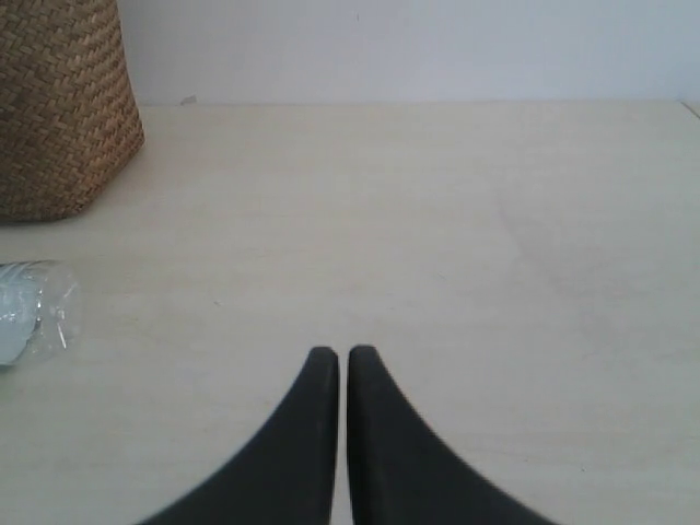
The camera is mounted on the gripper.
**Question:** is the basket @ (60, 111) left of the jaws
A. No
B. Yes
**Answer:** B

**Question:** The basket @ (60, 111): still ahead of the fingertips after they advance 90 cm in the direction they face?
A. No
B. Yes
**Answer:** A

